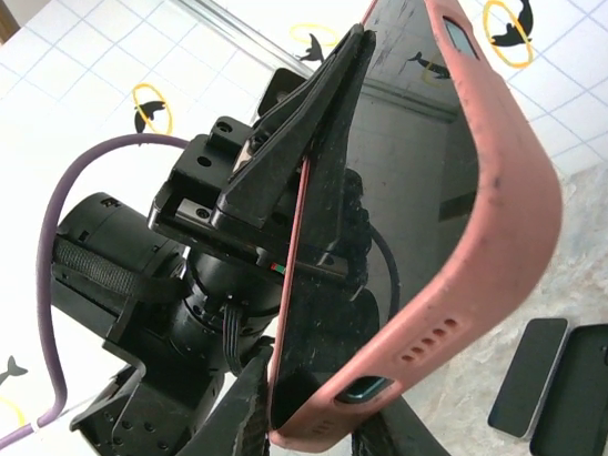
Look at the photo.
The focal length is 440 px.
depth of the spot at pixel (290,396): 3.3 inches.
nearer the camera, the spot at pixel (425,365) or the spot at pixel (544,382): The spot at pixel (425,365).
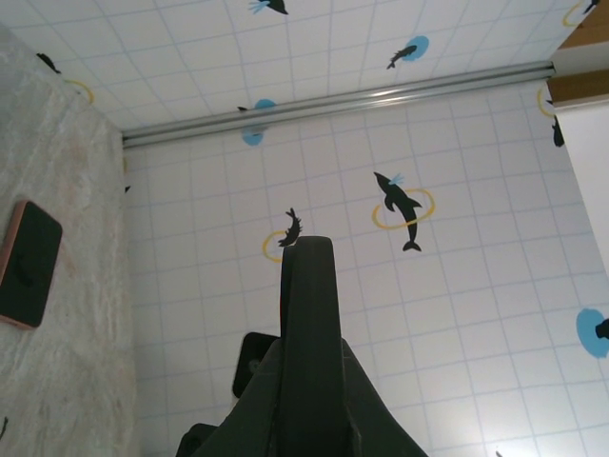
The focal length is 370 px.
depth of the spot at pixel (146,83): 26.4 inches.
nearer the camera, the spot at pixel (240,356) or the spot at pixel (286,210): The spot at pixel (240,356).
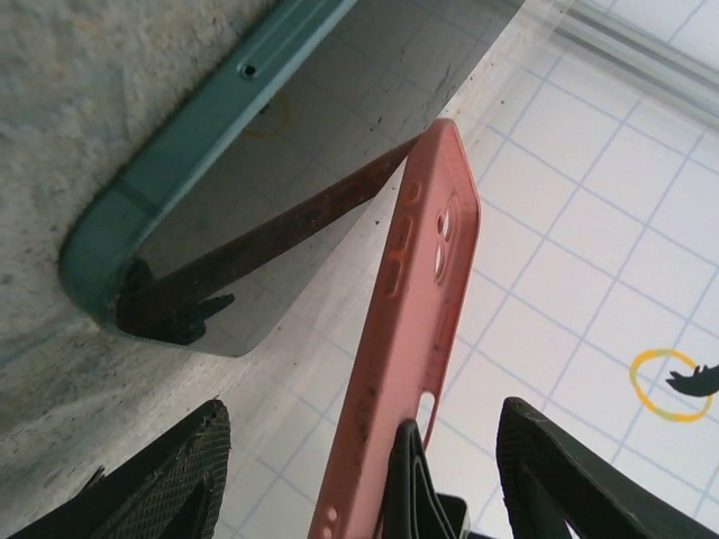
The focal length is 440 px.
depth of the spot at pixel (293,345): 8.1 inches.
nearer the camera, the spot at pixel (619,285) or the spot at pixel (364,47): The spot at pixel (364,47).
